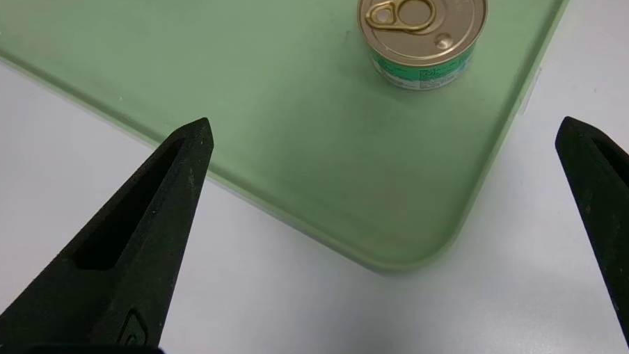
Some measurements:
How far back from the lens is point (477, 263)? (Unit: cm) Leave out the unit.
22.8

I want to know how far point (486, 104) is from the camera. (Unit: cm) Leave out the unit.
24.3

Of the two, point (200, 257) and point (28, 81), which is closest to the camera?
point (200, 257)

